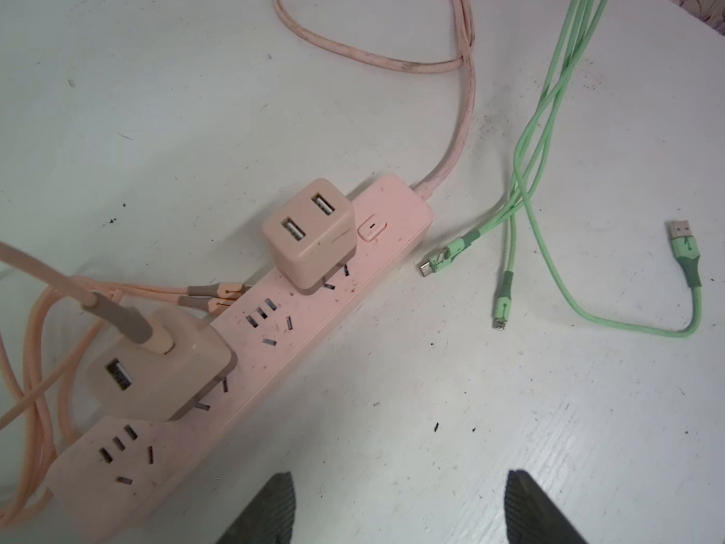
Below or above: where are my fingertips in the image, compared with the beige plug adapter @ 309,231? below
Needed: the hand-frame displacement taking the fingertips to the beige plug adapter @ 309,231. left: 4.3 cm, up: 3.8 cm and forward: 9.4 cm
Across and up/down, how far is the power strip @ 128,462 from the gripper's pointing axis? left: 12.8 cm and down: 5.3 cm
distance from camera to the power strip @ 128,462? 16.4 cm
